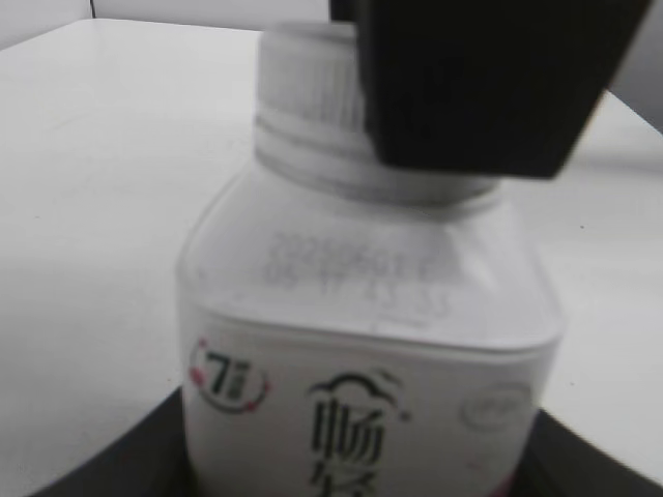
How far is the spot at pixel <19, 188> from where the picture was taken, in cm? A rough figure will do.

28 centimetres

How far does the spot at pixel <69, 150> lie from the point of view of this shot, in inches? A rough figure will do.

13 inches

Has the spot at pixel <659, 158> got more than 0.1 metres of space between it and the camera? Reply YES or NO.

YES

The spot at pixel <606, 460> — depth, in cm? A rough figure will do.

7 centimetres

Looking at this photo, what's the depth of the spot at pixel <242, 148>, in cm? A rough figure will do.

34 centimetres

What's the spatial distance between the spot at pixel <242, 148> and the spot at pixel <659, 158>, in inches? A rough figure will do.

11 inches

